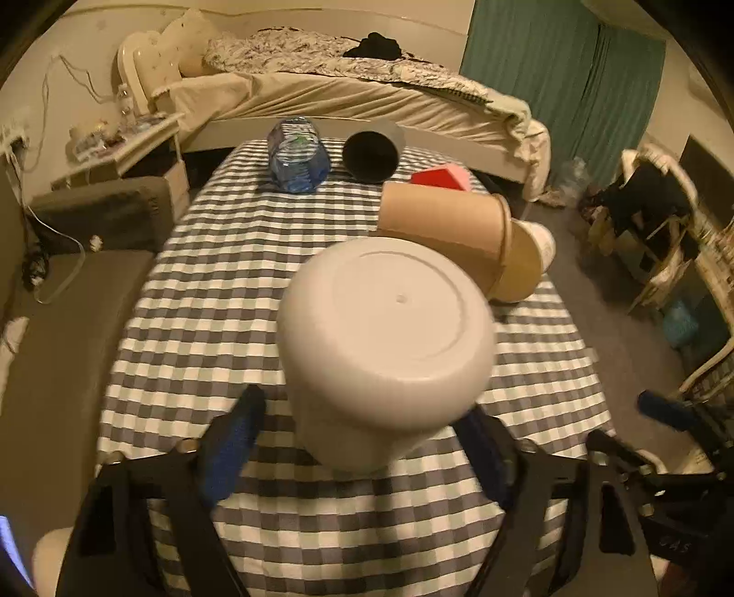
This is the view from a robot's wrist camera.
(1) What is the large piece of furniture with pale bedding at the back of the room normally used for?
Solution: It is a bed, normally used for sleeping or resting.
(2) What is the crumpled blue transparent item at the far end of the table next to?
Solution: It is next to a dark-mouthed cylindrical container lying on its side.
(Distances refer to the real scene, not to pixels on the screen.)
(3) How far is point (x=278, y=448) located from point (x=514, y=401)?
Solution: 15.6cm
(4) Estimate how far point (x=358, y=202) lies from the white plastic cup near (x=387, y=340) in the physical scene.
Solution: 25.6cm
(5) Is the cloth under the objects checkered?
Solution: Yes, the cloth has a checkered pattern.
